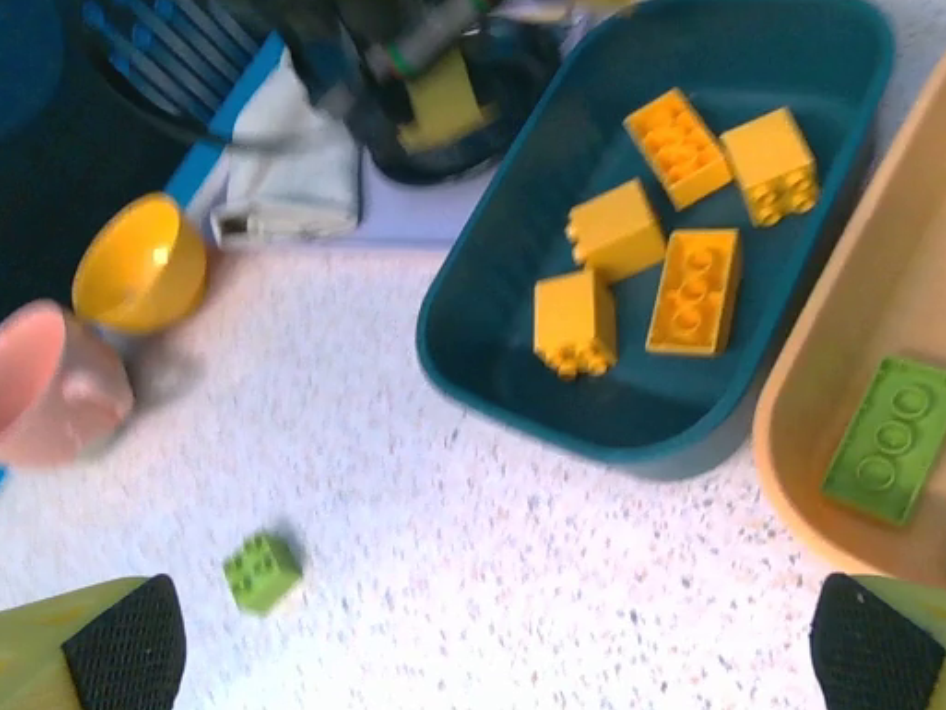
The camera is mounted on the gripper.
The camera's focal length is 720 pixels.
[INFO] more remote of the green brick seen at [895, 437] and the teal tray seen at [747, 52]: The teal tray
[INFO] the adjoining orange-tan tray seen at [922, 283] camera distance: 30.6 cm
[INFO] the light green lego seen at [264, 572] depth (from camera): 38.5 cm
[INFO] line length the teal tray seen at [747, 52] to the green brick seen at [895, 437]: 21.4 cm
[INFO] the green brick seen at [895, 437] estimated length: 6.4 cm
